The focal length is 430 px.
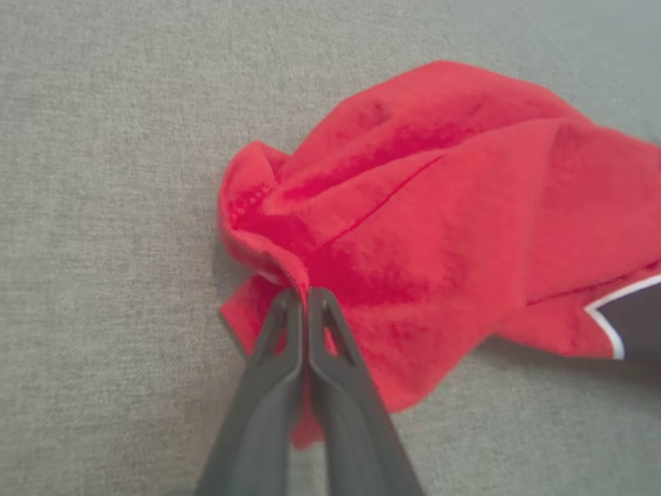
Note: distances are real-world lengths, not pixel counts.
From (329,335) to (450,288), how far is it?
1.52 inches

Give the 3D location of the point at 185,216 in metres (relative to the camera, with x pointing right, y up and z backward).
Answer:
(-0.045, 0.010, -0.133)

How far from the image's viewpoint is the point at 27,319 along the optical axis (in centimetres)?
10.4

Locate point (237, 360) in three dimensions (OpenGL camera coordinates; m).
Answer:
(-0.026, -0.032, -0.119)

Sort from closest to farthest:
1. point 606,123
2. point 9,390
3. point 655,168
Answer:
point 9,390 < point 655,168 < point 606,123

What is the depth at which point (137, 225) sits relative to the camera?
0.415 ft

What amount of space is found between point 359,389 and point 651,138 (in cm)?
30.3

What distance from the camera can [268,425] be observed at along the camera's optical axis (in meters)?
0.065

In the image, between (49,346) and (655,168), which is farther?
(655,168)

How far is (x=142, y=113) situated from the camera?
147 mm

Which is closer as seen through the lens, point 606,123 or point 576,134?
point 576,134

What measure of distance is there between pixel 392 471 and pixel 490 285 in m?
0.064

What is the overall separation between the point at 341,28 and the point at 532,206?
14.5cm

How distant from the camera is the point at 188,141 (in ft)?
0.485

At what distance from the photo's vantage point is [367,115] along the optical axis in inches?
5.57

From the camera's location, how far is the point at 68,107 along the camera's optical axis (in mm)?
138

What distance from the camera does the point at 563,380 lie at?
160mm

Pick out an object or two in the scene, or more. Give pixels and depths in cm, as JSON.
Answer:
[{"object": "red garment", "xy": [453, 224], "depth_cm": 11.6}]
